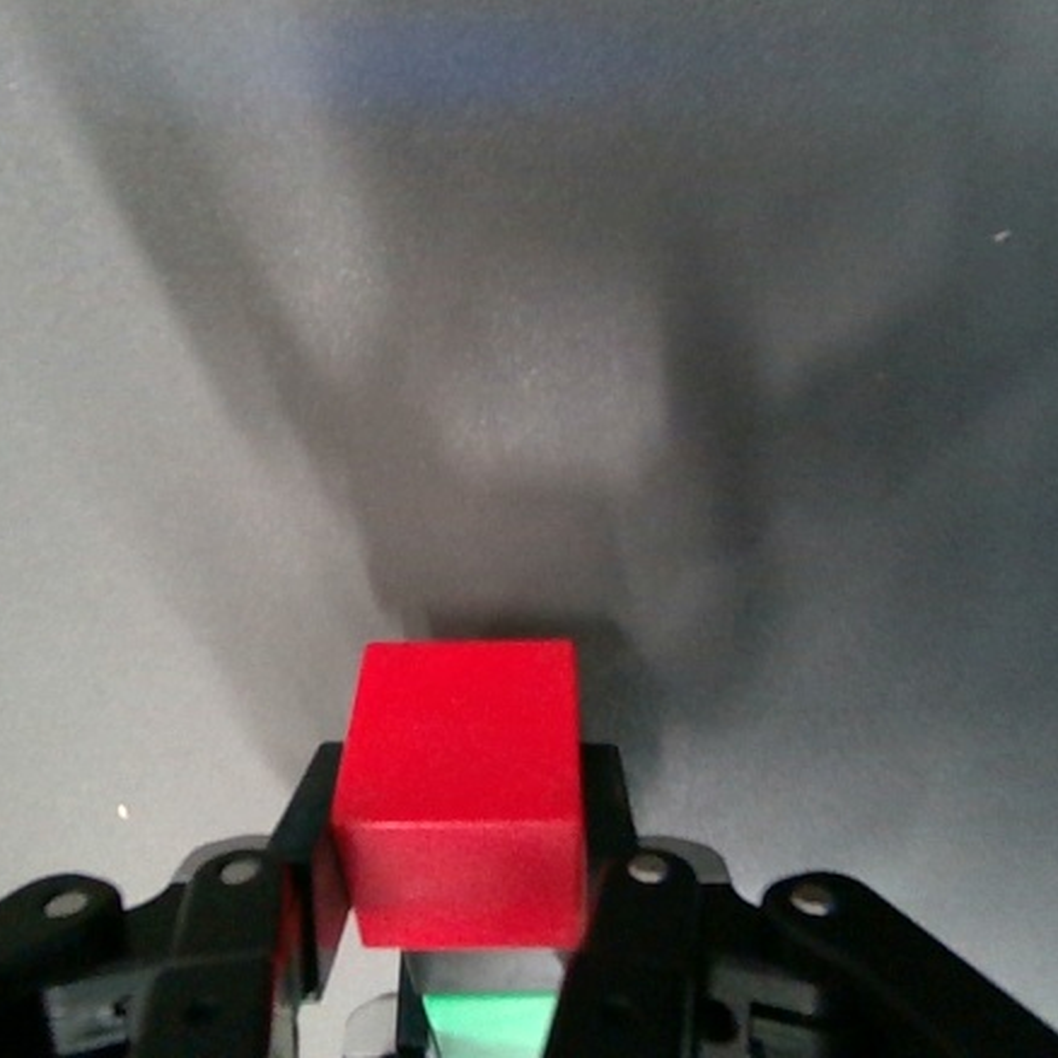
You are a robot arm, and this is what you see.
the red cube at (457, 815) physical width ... 3 cm
